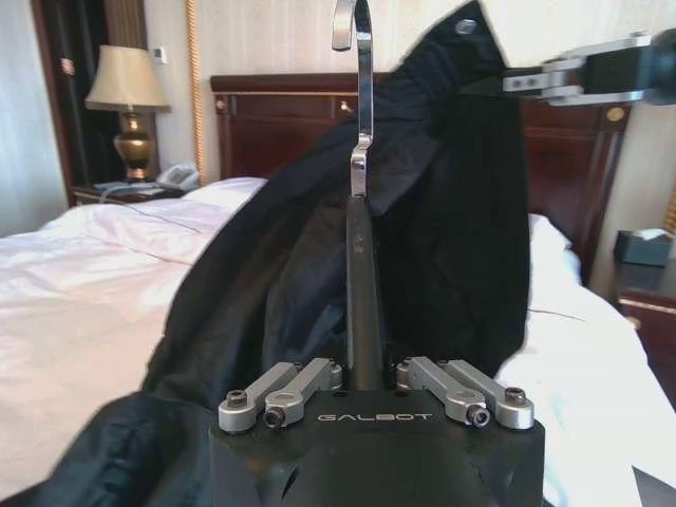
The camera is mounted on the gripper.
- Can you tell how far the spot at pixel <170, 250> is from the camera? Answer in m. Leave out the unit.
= 1.218
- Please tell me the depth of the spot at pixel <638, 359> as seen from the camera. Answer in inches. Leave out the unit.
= 29.7
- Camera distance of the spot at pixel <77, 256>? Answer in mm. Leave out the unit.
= 1225
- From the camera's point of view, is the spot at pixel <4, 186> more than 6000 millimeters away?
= nope
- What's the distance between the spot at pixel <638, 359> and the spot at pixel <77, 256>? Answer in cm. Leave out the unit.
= 142.0
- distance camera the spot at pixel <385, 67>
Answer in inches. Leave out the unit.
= 72.8
